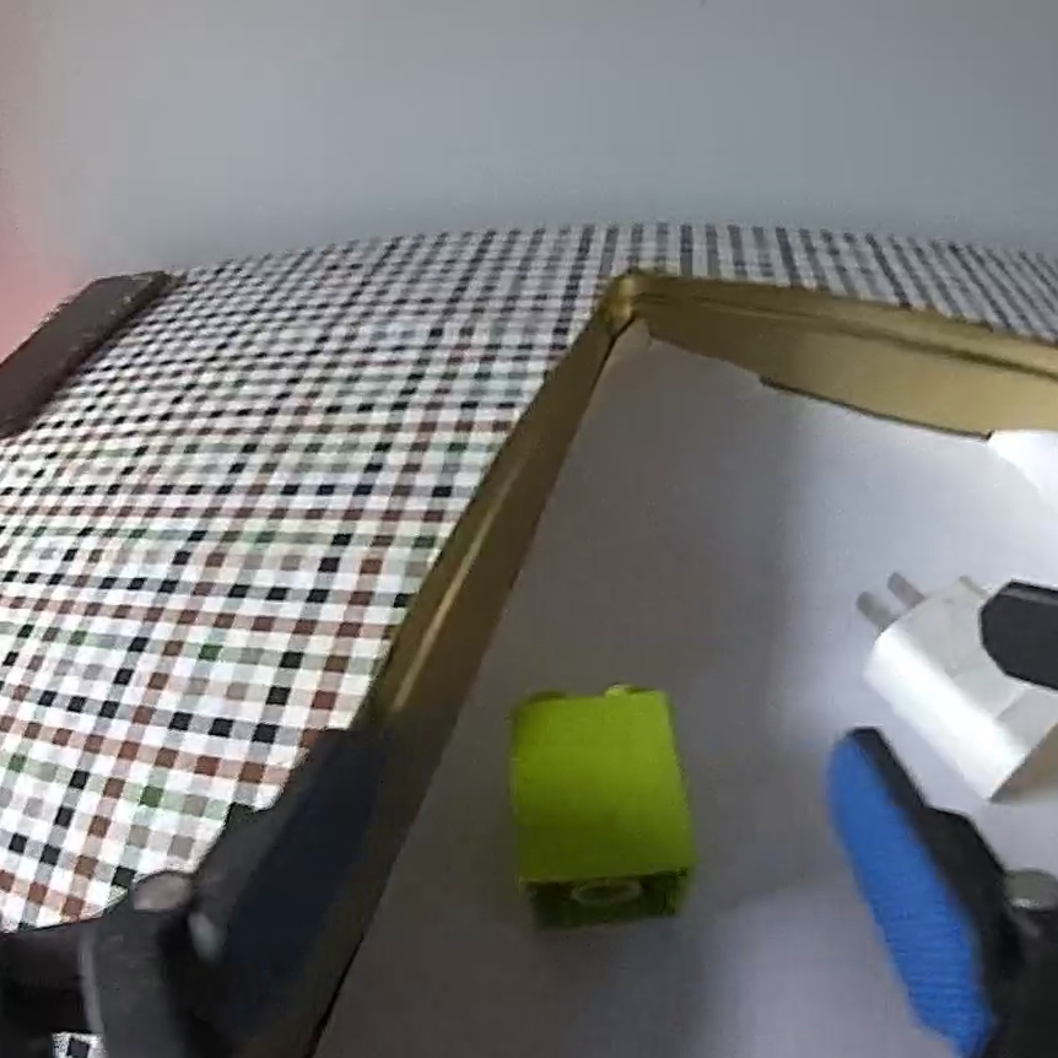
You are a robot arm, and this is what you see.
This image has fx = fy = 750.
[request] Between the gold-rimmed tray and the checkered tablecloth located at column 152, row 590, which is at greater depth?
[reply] checkered tablecloth
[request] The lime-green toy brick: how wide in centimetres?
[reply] 3.1
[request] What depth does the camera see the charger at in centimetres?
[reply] 15.2
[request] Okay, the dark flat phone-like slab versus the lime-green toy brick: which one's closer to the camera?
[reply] lime-green toy brick
